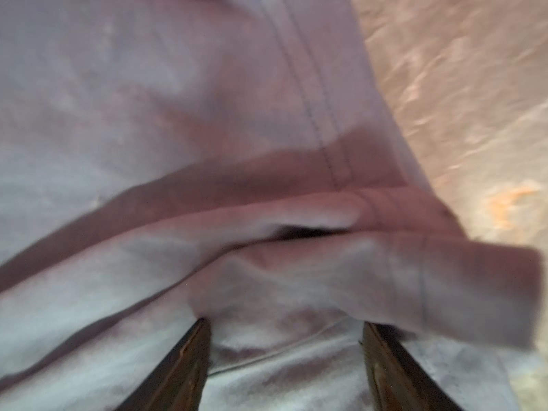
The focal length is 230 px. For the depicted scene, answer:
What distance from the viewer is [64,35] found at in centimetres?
8.3

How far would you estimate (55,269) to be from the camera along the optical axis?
90 millimetres

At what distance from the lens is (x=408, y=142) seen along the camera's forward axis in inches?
3.29

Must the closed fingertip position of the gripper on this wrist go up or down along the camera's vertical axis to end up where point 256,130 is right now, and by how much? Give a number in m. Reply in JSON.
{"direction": "up", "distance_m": 0.076}

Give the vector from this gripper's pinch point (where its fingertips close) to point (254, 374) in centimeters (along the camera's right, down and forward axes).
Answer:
(-1.3, 1.6, 0.1)

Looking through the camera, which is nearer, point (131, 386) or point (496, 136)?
point (496, 136)

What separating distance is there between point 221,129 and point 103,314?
0.083 m

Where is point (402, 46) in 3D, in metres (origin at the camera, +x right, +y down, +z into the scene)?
(0.046, -0.052, 0.078)

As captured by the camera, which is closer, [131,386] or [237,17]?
[237,17]

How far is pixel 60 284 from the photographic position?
0.090 metres

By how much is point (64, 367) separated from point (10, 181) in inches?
2.83

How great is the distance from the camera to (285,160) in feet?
0.284

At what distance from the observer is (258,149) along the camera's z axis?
0.086 m

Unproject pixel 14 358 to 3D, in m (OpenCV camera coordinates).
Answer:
(-0.106, 0.058, 0.100)

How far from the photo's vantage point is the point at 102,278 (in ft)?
0.297

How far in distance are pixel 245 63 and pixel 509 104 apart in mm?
97

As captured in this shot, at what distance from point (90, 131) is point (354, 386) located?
141mm

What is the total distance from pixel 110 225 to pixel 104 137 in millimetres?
31

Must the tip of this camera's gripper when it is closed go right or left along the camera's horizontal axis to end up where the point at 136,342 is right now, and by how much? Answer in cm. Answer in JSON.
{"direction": "left", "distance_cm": 5.9}

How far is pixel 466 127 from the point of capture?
0.081 meters

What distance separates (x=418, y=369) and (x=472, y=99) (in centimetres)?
8.8

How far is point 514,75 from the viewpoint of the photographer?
0.254 feet

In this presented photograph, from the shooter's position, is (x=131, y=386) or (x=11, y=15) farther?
(x=131, y=386)

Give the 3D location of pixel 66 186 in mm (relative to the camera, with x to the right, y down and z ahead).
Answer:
(-79, -7, 91)

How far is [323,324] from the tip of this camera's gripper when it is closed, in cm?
1.7
